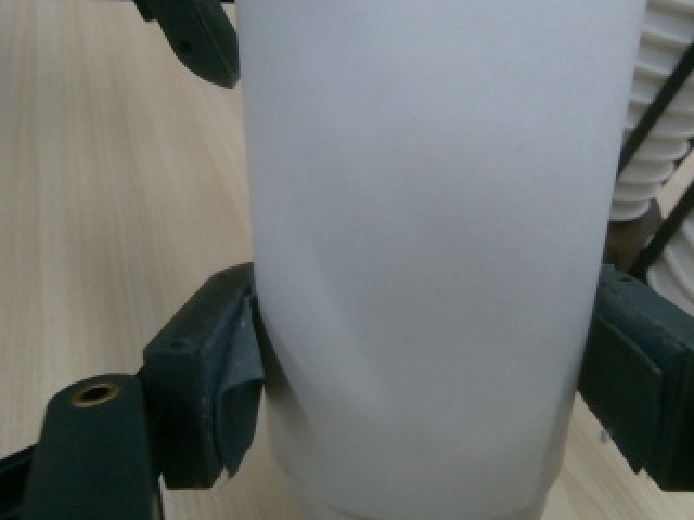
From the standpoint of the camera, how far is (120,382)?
0.212 feet

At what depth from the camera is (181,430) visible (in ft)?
0.22

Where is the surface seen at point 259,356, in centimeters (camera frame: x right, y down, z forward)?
(-1.4, 1.5, 7.6)

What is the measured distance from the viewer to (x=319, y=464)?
3.04 inches

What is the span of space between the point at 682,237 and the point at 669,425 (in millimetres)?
161

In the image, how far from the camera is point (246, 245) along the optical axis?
20.8 cm

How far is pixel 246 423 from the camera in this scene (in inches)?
2.98

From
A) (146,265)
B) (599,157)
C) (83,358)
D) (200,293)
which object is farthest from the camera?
(146,265)

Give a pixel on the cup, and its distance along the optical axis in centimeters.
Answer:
(423, 241), 5.8 centimeters

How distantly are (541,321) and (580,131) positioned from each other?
0.03 metres

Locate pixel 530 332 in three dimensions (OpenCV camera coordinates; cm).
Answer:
(2.6, 1.0, 6.5)

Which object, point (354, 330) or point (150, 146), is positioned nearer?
point (354, 330)

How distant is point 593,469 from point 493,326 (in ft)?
0.42

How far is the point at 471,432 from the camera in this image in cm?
6.9

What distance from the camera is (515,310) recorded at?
63mm

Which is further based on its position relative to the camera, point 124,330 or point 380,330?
point 124,330

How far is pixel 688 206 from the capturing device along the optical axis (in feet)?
0.60

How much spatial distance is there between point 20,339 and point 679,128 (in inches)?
10.70
